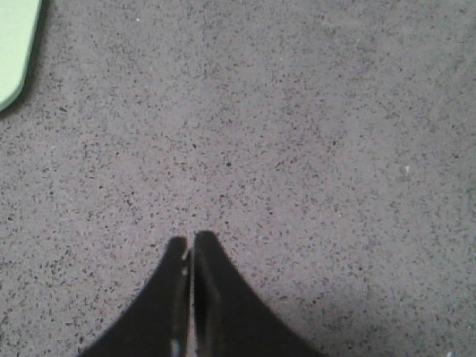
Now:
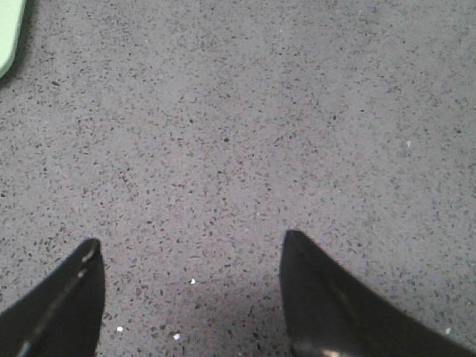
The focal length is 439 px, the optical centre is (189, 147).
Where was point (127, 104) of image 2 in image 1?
[132, 129]
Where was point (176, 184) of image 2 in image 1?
[180, 208]
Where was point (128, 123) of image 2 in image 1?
[133, 148]
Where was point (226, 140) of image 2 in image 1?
[229, 164]
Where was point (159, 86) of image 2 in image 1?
[163, 112]
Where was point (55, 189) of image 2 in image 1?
[61, 212]
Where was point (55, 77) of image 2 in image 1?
[62, 103]
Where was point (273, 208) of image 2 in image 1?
[275, 231]
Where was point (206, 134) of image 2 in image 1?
[209, 159]
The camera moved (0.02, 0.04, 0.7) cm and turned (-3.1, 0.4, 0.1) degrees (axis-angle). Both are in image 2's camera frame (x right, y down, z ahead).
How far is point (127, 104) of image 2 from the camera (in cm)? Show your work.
Match in image 1: (132, 129)
Lens distortion: small
Without the rotation = (132, 129) rotated by (3.1, -0.4, -0.1) degrees = (129, 105)
Shift in x = 129 - 127 = 2 px, too small to triangulate
Depth ≈ 29.7 cm
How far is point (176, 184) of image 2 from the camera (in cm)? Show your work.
Match in image 1: (180, 208)
Lens distortion: small
Without the rotation = (180, 208) rotated by (3.1, -0.4, -0.1) degrees = (177, 184)
Shift in x = 177 - 176 = 1 px, too small to triangulate
Depth ≈ 26.2 cm
